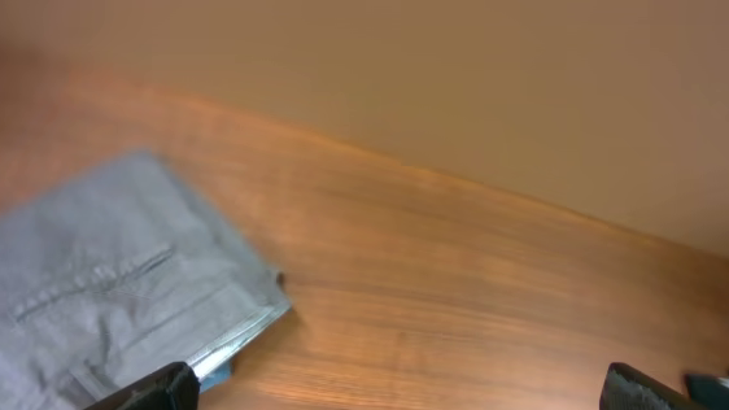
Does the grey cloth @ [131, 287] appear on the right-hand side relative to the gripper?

no

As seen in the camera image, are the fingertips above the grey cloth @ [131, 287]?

no

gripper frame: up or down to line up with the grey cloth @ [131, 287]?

down

